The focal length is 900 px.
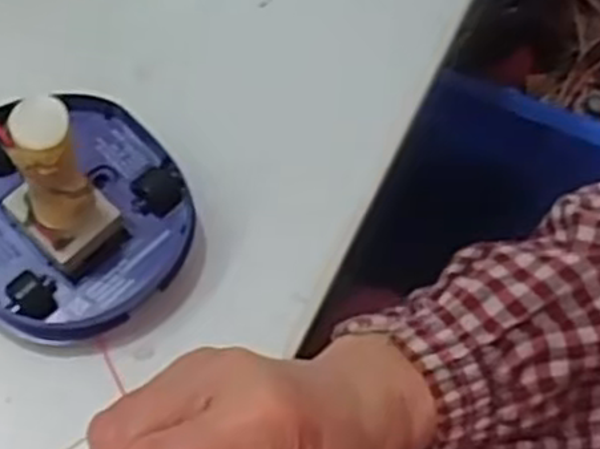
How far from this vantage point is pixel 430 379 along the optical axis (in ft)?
1.135

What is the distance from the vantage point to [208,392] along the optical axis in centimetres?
30.1

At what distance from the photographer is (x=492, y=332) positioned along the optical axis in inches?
14.15

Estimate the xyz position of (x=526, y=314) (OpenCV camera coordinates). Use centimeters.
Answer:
(7.8, 3.2, 36.1)

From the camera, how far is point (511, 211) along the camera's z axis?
2.247 feet

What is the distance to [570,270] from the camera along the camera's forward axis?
0.367m

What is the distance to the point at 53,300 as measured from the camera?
35.8 cm

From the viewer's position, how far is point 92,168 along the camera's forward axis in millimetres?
392

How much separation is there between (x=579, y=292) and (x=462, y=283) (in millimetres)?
39

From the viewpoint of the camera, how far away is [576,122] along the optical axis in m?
0.653

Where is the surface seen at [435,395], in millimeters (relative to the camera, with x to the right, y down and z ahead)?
(45, 61, 346)

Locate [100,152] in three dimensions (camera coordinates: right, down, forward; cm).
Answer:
(-8.8, -3.2, 39.4)

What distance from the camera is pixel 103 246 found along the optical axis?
1.231ft
